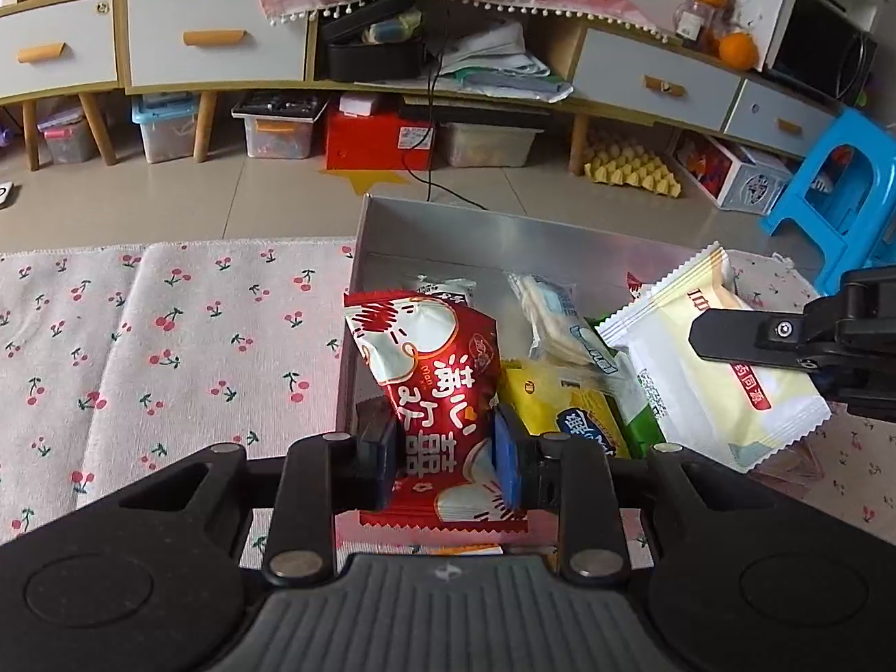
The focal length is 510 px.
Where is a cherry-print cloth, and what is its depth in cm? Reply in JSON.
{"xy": [57, 379], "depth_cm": 21.1}
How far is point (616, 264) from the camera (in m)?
0.343
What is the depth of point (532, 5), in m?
0.855
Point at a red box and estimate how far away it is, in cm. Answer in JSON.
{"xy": [383, 141], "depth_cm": 100.6}
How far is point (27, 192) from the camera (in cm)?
80.9
